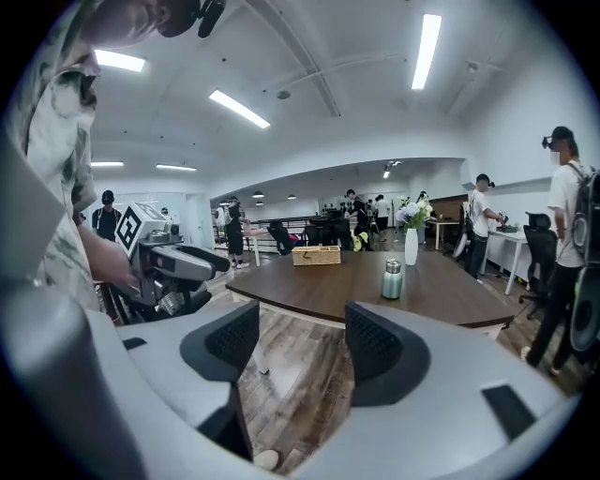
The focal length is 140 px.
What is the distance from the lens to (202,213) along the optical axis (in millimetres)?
4828

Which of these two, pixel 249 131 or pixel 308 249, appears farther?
pixel 249 131

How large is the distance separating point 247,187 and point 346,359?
181.06 inches

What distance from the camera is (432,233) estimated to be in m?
3.976

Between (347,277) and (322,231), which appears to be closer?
(347,277)

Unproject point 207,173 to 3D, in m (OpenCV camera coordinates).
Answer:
(-3.841, -2.558, 4.826)

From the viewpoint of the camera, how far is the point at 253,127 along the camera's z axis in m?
3.124

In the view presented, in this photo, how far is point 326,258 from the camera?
88.3 centimetres

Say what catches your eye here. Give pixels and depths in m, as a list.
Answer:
- cup (393,280): 0.438 m
- table (319,295): 0.536 m
- basket (316,256): 0.886 m
- vase (412,247): 0.680 m

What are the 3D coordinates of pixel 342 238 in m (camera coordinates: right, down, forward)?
(0.680, 0.026, 2.355)

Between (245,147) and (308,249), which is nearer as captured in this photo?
(308,249)

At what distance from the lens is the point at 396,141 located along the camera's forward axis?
224.6 centimetres

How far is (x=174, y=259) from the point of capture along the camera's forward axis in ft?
0.505

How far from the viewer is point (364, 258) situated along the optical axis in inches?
36.39

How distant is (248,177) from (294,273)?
4199 mm

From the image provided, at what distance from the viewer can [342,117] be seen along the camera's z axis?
8.433ft

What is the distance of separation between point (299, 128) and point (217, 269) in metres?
3.944

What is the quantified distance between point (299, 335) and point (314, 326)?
17.9cm
